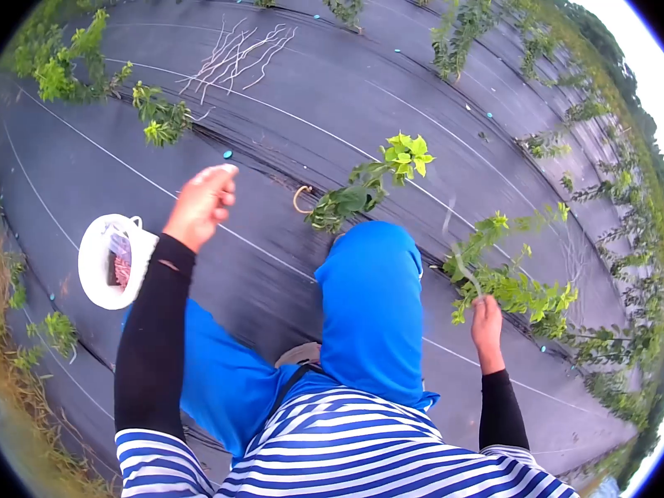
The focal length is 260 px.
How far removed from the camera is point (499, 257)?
0.812 meters

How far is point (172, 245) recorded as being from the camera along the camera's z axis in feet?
0.895

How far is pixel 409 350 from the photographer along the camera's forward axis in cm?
34.2

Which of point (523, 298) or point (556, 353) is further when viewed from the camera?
point (556, 353)

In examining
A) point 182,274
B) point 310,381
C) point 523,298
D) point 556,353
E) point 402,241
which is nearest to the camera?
point 182,274

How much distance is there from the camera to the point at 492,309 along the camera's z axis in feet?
1.364

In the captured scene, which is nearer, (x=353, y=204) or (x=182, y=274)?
(x=182, y=274)

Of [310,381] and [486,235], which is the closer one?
[310,381]

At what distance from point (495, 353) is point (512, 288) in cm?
21.2

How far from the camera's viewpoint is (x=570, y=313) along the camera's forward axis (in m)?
0.780

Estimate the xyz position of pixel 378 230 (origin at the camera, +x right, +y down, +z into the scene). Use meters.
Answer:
(0.060, -0.024, 0.329)

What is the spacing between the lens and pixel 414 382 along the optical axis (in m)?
0.377

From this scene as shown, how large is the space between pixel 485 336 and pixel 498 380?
0.293 ft

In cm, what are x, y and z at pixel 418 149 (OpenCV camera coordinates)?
(11.9, -13.9, 32.0)

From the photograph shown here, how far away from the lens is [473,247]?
2.061 feet

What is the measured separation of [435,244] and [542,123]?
3.878ft

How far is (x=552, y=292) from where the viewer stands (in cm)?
36.4

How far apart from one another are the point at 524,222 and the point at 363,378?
63.8 cm

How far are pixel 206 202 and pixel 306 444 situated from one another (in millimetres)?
339

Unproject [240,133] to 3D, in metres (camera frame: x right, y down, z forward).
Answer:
(-0.302, -0.385, 0.749)

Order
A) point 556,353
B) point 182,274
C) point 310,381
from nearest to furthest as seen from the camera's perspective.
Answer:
point 182,274
point 310,381
point 556,353

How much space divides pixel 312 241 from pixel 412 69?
0.974 meters

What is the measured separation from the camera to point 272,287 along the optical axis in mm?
747
